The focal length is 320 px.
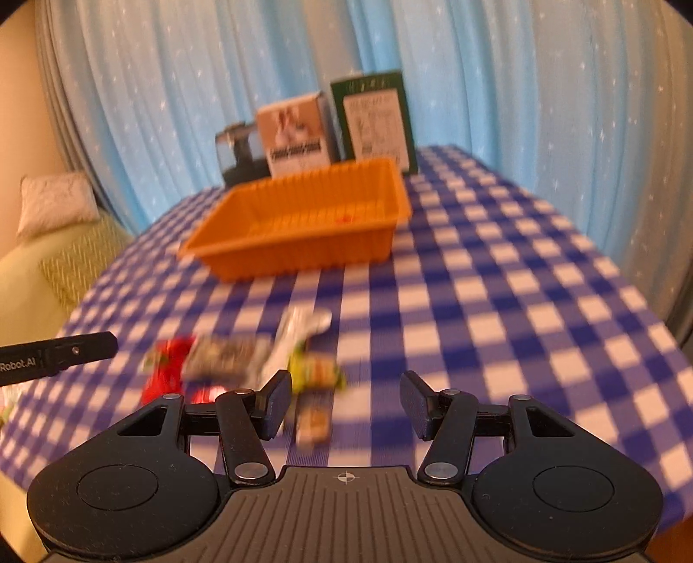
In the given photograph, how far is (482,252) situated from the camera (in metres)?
0.337

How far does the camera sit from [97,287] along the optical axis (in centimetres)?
49.5

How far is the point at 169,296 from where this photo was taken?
1.330 ft

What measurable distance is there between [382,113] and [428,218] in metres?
0.231

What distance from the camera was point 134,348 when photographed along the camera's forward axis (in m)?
0.328

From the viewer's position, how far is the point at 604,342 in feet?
0.667

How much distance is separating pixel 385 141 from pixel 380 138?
10mm

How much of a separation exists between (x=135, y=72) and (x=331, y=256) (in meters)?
1.219

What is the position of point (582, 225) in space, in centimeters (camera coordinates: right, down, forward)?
(70.3, -22.1, 75.8)

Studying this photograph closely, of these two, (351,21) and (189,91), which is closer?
(351,21)

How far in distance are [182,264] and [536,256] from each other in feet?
1.652

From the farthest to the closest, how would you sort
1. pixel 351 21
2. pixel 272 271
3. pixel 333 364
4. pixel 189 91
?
pixel 189 91 > pixel 351 21 > pixel 272 271 > pixel 333 364

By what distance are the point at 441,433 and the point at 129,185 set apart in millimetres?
1635

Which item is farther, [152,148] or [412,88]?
[152,148]

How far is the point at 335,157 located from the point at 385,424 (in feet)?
1.939

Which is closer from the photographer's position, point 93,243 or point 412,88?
point 412,88

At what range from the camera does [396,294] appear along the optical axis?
0.312m

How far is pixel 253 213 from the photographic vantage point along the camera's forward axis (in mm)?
510

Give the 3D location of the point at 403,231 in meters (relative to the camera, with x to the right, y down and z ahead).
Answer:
(0.075, -0.090, 0.411)

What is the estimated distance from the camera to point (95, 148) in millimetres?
1061

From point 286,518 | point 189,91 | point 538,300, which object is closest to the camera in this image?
point 286,518

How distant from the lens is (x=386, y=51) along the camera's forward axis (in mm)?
693

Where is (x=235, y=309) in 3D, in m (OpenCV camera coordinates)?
(-0.124, 0.010, 0.350)
